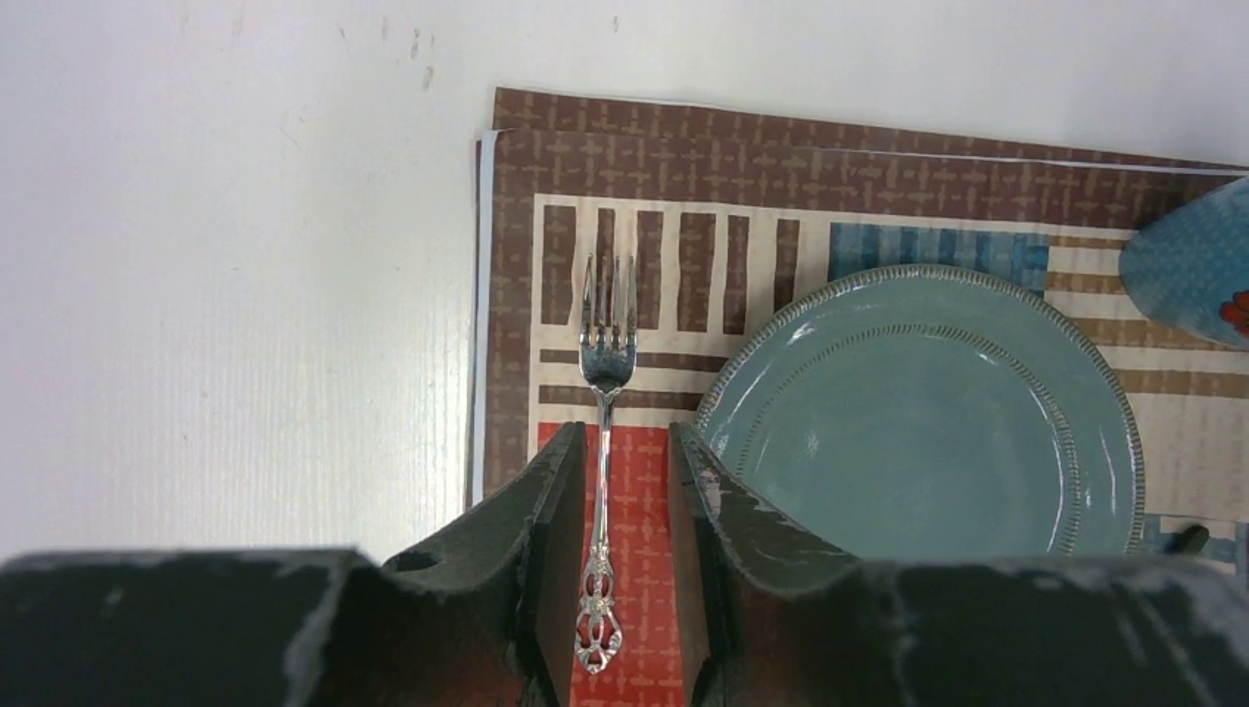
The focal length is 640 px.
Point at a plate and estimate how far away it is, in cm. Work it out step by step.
Position in the image: (916, 413)
Opposite edges: (697, 419), (1127, 405)
Apparent size = √((1127 − 697)² + (419 − 405)²) = 430 px
Physical size ≈ 20.2 cm
Depth = focal length × physical size ÷ apparent size = 640 × 20.2 ÷ 430 = 30.1 cm
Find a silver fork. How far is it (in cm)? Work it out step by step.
Position in the image: (609, 310)
Opposite edges: (603, 668), (608, 292)
Apparent size = √((608 − 603)² + (668 − 292)²) = 376 px
Physical size ≈ 18.4 cm
Depth = focal length × physical size ÷ apparent size = 640 × 18.4 ÷ 376 = 31.3 cm
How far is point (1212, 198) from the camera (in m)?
0.264
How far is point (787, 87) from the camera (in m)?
0.298
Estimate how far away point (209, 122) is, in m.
0.290
